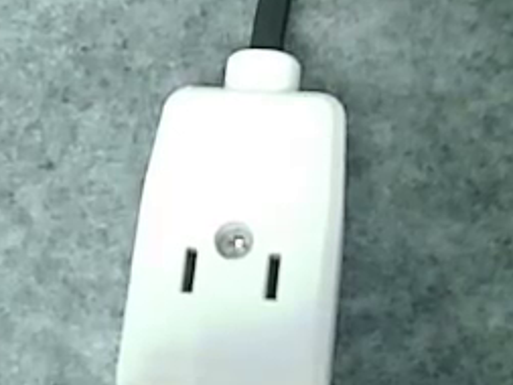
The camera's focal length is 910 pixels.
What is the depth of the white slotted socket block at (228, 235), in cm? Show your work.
Physical size: about 3.0 cm
Edge pixels: (136, 225), (342, 248)
Apparent size = sqrt((342 - 136)^2 + (248 - 225)^2) = 207 px
Distance = focal length * physical size / apparent size = 910 * 3.0 / 207 = 13.2 cm
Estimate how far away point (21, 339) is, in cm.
15.5
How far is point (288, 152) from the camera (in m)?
0.132
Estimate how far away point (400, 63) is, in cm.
15.0
